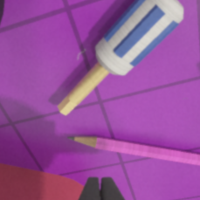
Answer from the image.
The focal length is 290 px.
**Please report the distance between the lens and the pencil at (155, 152). [centimetres] No need to be exact.**
19 cm

**Tell me if the screwdriver at (129, 40) is farther away than pixel (140, 163). True or false?**
false

**What is the distance between the camera and pixel (57, 80) in centimetres? No need to be exact.**
16 cm

**Give me the depth of pixel (145, 59). [centimetres] No need to be exact.**
15 cm

**Can you tell me whether pixel (118, 72) or pixel (73, 70) is closer to the camera?**
pixel (118, 72)

